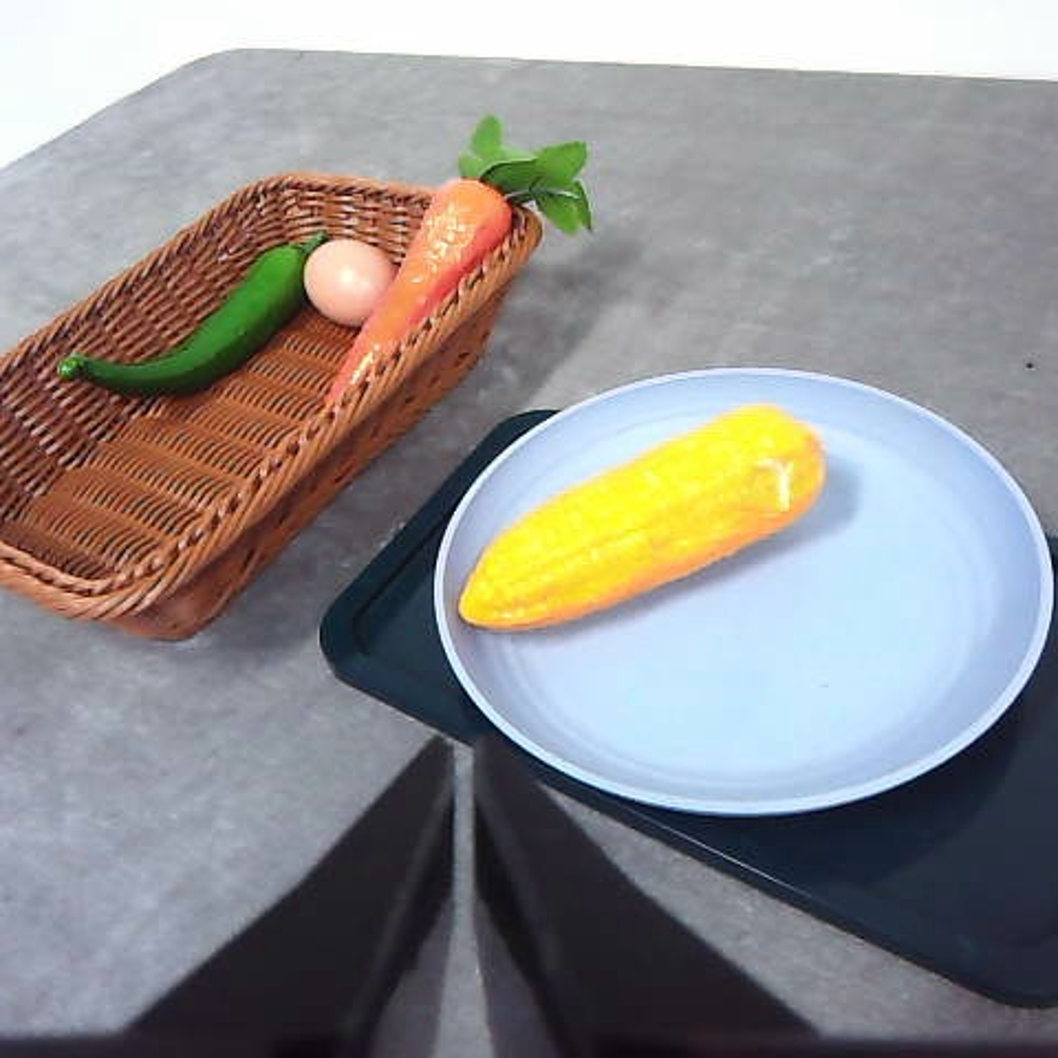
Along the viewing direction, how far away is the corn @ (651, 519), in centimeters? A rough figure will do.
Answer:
Depth: 33 centimeters.
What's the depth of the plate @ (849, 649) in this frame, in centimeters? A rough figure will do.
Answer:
That's 33 centimeters.
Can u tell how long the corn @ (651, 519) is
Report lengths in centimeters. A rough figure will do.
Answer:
Approximately 14 centimeters.
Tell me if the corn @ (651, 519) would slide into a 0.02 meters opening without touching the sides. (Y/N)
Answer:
N
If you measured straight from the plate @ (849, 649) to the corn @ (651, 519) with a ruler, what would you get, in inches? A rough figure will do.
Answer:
Best guess: 3 inches.
